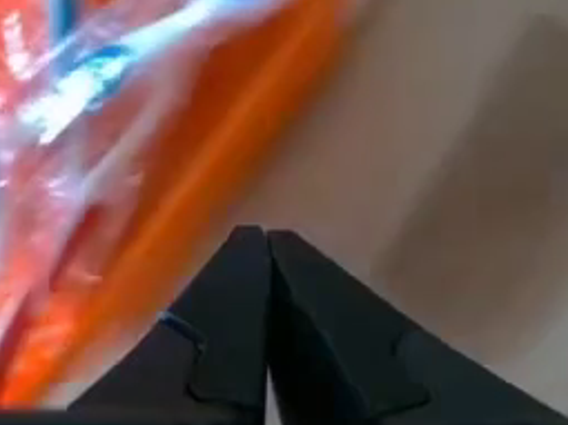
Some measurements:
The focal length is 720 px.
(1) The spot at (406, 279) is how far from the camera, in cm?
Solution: 20.9 cm
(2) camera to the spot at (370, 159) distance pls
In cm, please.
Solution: 21.2 cm
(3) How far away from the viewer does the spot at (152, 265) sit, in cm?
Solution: 19.6 cm
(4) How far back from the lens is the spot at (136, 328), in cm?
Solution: 23.2 cm
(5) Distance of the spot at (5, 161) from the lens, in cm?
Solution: 20.5 cm
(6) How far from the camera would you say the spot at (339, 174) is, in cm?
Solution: 21.5 cm
